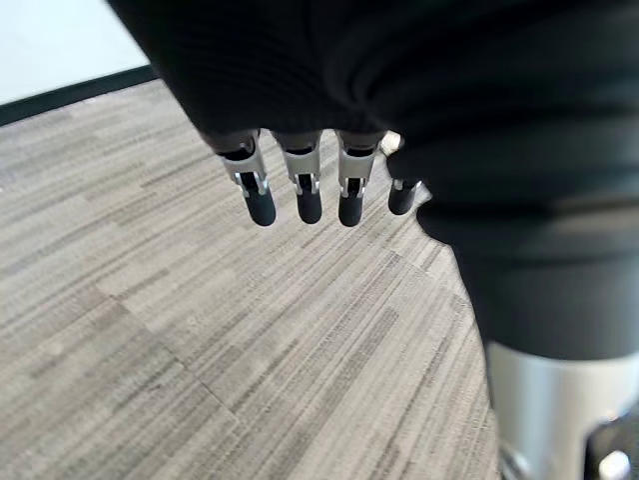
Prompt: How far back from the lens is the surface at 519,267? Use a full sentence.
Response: From the look of it, the surface at 519,267 is 0.069 m from the camera.

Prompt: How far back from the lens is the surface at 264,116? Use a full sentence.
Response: From the look of it, the surface at 264,116 is 0.084 m from the camera.

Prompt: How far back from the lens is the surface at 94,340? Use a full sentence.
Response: From the look of it, the surface at 94,340 is 0.452 m from the camera.

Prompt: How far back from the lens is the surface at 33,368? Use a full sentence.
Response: From the look of it, the surface at 33,368 is 0.419 m from the camera.

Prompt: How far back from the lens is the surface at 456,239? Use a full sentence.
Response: From the look of it, the surface at 456,239 is 0.070 m from the camera.

